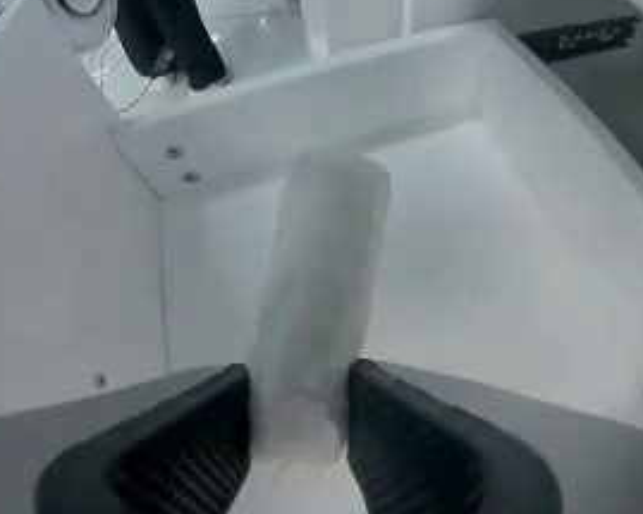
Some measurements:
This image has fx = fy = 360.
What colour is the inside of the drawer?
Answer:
White
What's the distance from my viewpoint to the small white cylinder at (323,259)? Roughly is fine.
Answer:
Maybe 10 centimetres.
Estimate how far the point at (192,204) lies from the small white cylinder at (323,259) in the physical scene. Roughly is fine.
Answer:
It comes to 20 centimetres.
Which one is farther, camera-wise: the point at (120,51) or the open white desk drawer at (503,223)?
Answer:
The point at (120,51), it's more distant.
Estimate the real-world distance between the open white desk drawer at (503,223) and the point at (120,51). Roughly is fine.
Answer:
That's roughly 170 centimetres.
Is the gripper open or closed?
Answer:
Partly open, closed around an object
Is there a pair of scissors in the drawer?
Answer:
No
